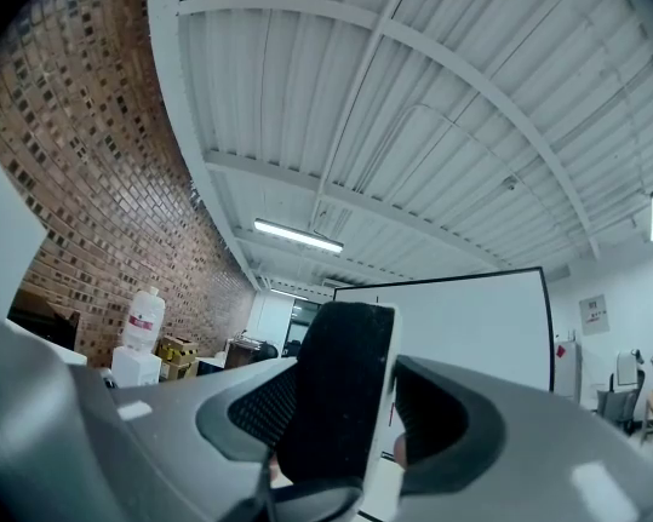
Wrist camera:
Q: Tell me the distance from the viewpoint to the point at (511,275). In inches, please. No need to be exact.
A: roughly 22 inches
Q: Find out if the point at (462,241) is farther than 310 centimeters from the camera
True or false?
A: false
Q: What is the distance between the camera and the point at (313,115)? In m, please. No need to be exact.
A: roughly 1.35 meters
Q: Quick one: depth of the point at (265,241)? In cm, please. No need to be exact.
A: roughly 349 centimeters
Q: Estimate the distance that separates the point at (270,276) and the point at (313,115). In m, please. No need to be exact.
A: roughly 3.91 meters
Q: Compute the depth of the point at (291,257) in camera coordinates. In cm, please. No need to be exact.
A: roughly 395 centimeters
